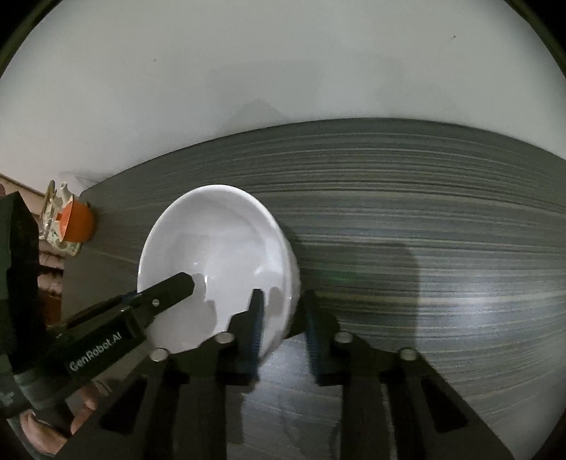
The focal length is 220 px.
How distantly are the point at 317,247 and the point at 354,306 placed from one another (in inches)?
1.81

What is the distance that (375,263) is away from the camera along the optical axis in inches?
4.98

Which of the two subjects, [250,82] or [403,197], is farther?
[250,82]

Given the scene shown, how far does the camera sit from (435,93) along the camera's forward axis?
0.111m

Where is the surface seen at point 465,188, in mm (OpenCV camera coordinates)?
(128, -37, 110)

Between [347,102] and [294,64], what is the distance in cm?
5.8

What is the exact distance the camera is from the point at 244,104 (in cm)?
17.5

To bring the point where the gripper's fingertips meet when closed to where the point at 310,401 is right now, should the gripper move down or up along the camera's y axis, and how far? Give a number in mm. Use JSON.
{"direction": "down", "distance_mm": 78}

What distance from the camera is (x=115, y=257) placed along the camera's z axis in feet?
0.755

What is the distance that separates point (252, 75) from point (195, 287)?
0.178 m

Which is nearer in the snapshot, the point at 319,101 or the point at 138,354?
the point at 319,101

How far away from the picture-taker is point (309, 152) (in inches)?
6.10

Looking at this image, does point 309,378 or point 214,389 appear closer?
point 214,389

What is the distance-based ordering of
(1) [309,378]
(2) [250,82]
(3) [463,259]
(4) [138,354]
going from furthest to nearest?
(4) [138,354]
(2) [250,82]
(1) [309,378]
(3) [463,259]

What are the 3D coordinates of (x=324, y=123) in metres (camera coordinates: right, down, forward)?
(0.032, -0.095, 0.155)

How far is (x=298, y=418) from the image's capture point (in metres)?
0.122

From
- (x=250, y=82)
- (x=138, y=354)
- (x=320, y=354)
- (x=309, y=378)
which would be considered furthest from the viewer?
(x=138, y=354)

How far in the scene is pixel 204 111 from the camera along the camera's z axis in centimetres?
18.7

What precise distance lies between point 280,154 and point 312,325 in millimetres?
130

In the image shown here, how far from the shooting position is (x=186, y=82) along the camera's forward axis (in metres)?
0.143

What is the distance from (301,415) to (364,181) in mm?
176

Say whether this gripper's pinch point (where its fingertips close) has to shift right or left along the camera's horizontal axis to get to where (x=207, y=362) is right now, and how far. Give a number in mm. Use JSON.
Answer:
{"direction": "left", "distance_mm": 28}

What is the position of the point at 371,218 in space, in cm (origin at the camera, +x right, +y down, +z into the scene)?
(5.6, -1.5, 13.2)

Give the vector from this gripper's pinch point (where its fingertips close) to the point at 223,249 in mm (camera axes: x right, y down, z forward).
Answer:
(-47, -30, 27)

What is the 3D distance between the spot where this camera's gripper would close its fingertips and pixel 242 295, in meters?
0.038

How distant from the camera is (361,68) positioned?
0.115 meters
